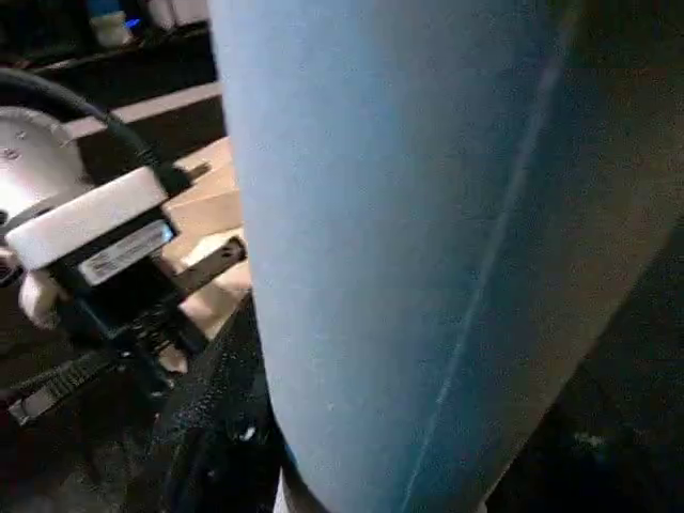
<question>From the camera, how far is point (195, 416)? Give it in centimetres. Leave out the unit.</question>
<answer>7.2</answer>
